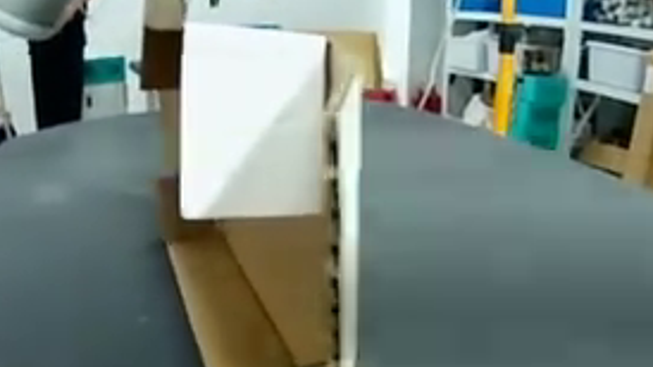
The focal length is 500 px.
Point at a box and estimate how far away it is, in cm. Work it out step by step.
Position in the image: (251, 134)
Edge pixels: (255, 29), (255, 218)
Span in the image = 218 - 29 = 189 px
Real span ~ 4.5 cm
Distance = focal length * real span / span in the image = 500 * 4.5 / 189 = 11.9 cm
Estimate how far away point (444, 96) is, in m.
3.74
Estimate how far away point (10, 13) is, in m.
0.42
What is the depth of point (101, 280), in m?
0.28
